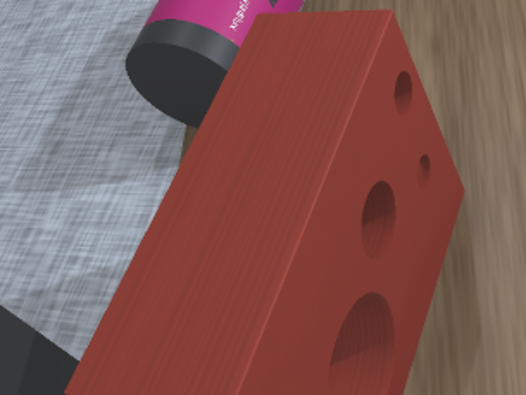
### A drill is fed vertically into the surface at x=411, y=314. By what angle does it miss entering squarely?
About 90 degrees

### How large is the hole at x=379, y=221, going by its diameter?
About 1.1 inches

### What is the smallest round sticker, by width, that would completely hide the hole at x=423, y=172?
About 0.5 inches

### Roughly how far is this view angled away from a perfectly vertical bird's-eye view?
About 43 degrees

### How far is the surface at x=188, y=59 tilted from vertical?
About 0 degrees

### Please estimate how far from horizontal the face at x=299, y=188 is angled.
About 0 degrees

